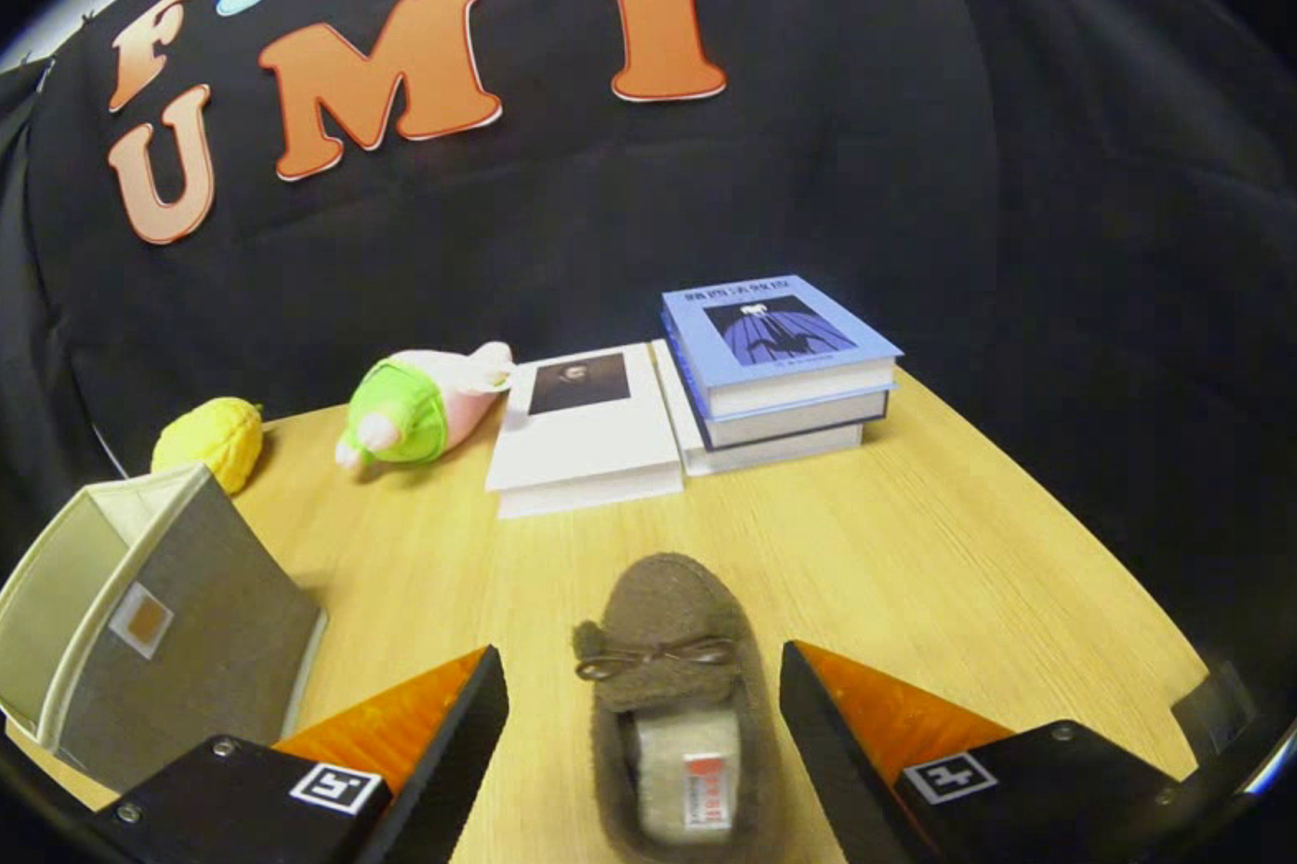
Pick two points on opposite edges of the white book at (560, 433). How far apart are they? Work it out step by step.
Physical size ≈ 16.0 cm
Edges: (496, 444), (667, 416)
Size in the image = √((667 - 496)² + (444 - 416)²) = 173 px
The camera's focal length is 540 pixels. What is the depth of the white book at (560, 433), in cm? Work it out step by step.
Distance = focal length × physical size / size in the image = 540 × 16.0 / 173 = 49.9 cm
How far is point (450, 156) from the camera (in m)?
0.622
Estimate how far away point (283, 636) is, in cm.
29.5
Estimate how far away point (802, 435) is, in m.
0.433
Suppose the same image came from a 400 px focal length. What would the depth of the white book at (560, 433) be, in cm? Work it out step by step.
Distance = focal length × physical size / size in the image = 400 × 16.0 / 173 = 37.0 cm
